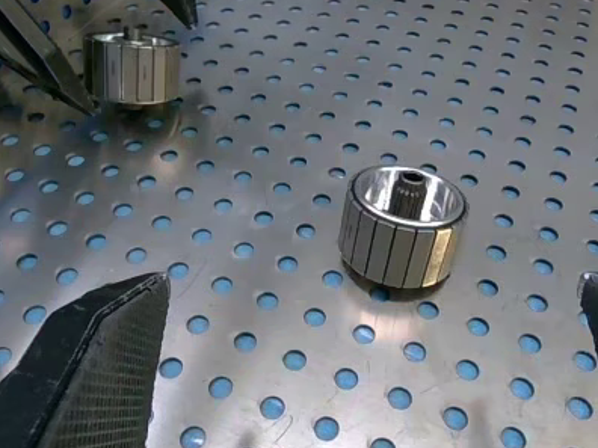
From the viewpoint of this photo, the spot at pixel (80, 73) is 260 millimetres away.
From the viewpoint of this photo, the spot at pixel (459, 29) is 291 millimetres away.
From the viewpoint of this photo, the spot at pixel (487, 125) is 237 millimetres away.
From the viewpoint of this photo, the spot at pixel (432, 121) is 238 millimetres away.
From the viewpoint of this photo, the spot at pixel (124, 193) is 209 millimetres away.
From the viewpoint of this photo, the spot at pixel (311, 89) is 254 millimetres away.
